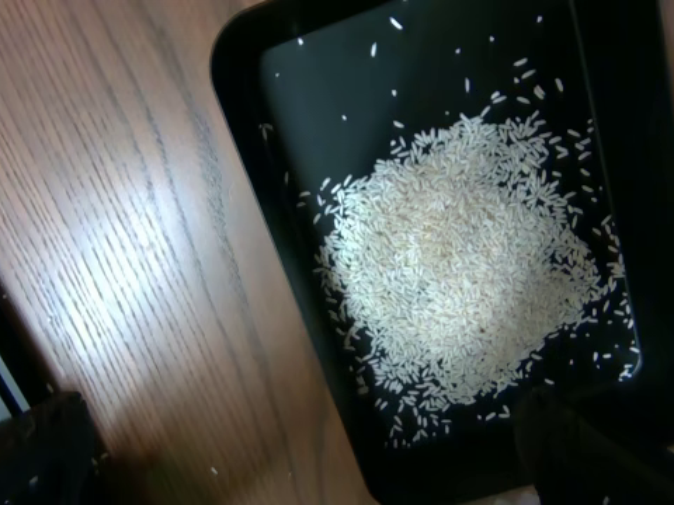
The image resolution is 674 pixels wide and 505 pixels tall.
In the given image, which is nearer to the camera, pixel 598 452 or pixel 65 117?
pixel 598 452

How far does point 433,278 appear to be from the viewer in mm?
261

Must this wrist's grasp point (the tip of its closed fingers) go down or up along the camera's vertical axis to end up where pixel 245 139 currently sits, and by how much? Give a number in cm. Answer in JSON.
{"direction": "up", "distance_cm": 9.1}

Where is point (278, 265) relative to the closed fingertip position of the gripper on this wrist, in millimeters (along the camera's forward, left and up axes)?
(163, 25, 26)

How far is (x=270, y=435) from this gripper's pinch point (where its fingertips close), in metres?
0.211

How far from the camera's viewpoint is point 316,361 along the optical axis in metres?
0.275

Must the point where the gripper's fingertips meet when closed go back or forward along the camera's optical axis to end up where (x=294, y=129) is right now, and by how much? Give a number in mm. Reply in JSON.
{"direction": "forward", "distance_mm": 142}

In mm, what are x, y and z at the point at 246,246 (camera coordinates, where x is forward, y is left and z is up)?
(254, 51, 4)

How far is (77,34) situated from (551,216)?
26.6cm

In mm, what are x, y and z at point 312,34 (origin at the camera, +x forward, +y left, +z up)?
(225, 13, 108)

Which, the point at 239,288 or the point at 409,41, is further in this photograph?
the point at 239,288

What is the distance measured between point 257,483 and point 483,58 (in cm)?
28.5

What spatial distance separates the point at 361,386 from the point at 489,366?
76 mm

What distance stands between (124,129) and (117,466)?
8.46 inches

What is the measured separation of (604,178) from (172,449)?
30.0cm

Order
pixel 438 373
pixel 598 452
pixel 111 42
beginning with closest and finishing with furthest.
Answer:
pixel 598 452, pixel 111 42, pixel 438 373

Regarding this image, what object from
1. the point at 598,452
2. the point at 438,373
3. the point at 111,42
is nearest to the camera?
the point at 598,452

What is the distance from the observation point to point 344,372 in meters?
0.273

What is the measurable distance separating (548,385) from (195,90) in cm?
26.4

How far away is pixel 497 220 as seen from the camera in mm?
255

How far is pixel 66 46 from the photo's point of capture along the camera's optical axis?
0.222 m

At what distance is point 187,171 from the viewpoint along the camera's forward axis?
0.242 metres

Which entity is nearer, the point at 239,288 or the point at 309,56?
the point at 309,56

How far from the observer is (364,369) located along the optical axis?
273 millimetres

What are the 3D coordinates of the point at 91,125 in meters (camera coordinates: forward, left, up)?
(0.233, 0.131, 0.068)

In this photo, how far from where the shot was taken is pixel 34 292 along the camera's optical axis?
25.4cm

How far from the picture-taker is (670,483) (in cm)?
6.4
